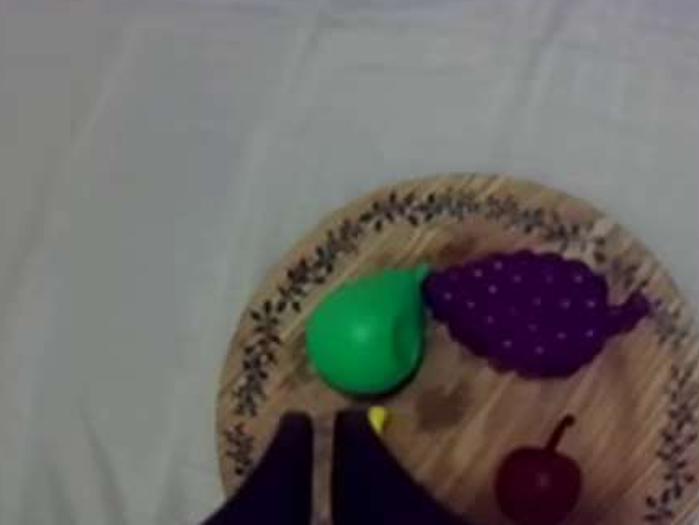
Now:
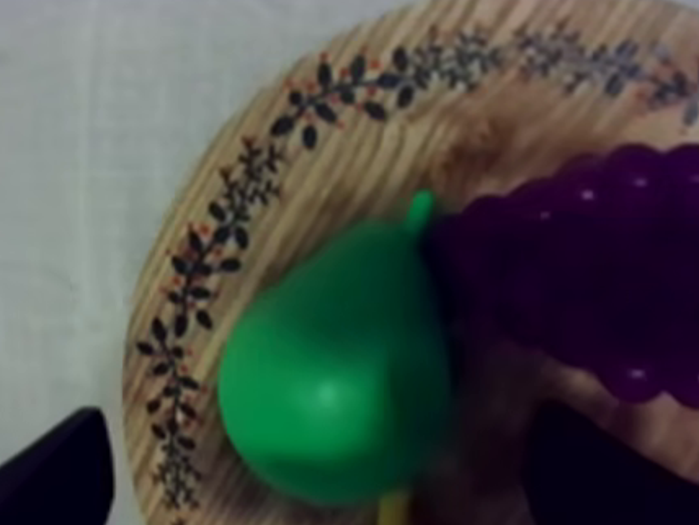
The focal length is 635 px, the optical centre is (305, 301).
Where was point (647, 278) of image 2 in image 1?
[517, 301]
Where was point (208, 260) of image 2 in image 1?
[308, 275]
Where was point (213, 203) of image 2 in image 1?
[319, 247]
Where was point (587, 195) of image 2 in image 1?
[498, 265]
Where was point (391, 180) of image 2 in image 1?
[412, 255]
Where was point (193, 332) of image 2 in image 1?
[287, 312]
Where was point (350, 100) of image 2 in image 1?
[402, 213]
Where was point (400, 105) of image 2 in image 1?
[425, 220]
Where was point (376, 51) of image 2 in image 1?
[420, 193]
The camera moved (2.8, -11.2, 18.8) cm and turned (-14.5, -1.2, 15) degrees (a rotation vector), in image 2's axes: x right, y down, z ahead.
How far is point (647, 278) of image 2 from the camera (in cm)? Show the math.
Same point in image 1: (517, 301)
Lens distortion: too large to triangulate
Depth by eye ≈ 14.0 cm
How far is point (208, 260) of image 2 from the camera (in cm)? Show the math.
Same point in image 1: (308, 275)
Lens distortion: small
Without the rotation = (308, 275) rotated by (14.5, 1.2, -15) degrees = (293, 109)
Disparity in y = 109 - 260 = -151 px
Pixels from centre = 109 - 301 = -192 px
Depth = (focal length × move down - pixels from centre × move ahead) / disparity = (635 × (-11.2) - (-192) × 18.8) / (-151) = (-7112 - (-3609.6)) / (-151) = -3502.4 / (-151) = 23.2 cm
